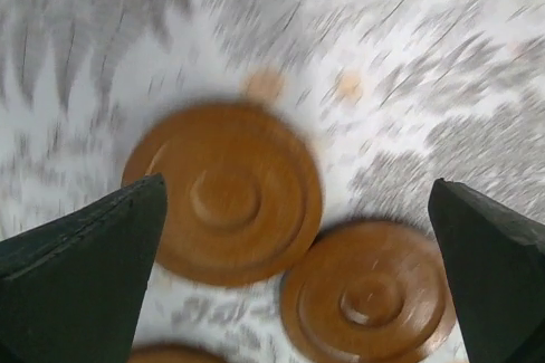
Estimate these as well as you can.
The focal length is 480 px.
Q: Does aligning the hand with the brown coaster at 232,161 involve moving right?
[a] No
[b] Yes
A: a
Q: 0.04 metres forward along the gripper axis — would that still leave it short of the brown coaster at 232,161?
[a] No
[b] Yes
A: b
